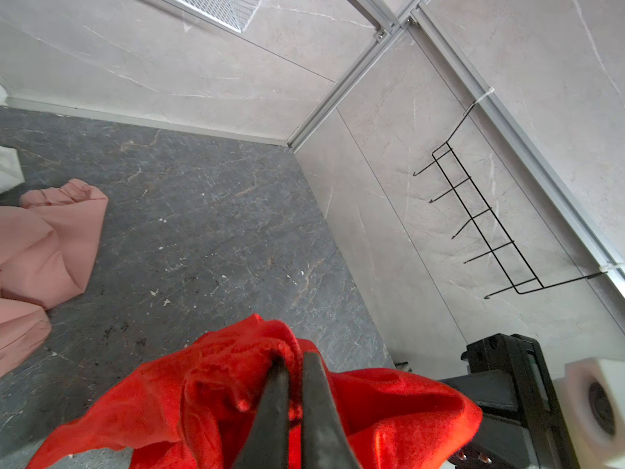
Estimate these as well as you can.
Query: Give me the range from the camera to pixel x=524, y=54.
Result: around 53.0 cm
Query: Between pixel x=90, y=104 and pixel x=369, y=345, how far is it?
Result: around 79.9 cm
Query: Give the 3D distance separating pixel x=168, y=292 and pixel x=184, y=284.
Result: around 3.0 cm
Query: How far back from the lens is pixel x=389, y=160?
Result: around 72.7 cm
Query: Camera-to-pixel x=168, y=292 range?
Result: around 42.5 cm
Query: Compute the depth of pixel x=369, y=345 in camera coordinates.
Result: around 70.6 cm
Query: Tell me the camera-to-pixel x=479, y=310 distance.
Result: around 64.4 cm
